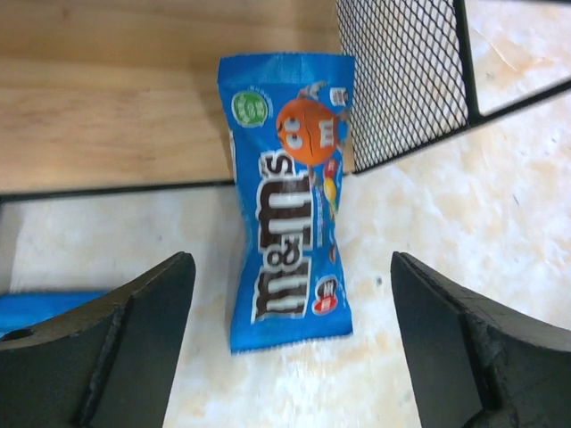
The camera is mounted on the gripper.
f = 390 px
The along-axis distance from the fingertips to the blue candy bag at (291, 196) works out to 3.4 centimetres.
